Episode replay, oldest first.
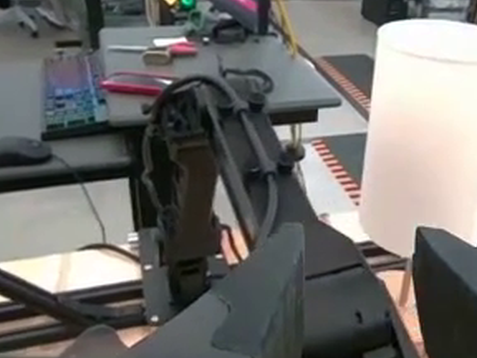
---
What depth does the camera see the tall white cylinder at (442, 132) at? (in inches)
21.0
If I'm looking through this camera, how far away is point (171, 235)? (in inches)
27.0
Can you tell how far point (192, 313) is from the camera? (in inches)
2.8
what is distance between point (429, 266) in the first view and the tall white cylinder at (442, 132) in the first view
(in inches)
18.9
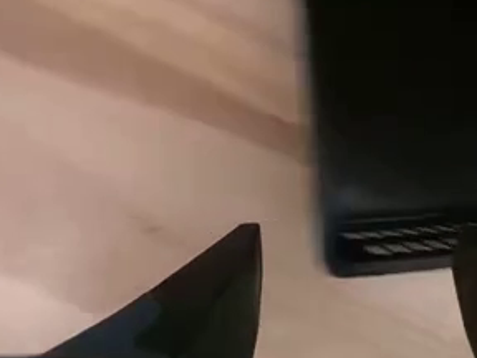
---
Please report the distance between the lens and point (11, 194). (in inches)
8.3
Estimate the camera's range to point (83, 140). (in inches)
8.5
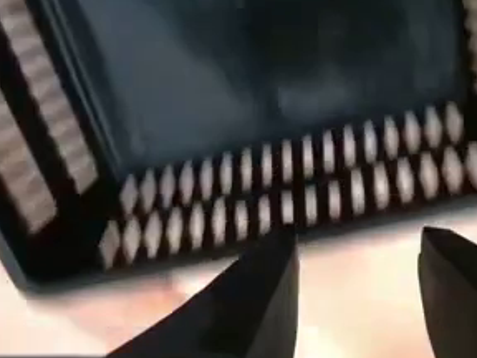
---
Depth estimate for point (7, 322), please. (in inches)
9.8
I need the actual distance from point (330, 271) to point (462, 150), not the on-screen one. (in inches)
3.2
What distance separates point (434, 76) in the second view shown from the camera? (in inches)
9.0
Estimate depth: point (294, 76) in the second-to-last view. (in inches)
8.9
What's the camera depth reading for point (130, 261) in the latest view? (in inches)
6.8
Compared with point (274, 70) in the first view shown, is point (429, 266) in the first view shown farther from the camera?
Nope
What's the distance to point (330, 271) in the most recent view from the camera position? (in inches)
8.7
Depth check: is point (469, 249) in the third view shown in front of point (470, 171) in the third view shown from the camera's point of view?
Yep
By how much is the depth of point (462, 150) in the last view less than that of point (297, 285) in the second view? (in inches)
2.1
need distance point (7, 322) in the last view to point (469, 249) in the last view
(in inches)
8.5
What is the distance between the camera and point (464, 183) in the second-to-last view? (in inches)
8.8
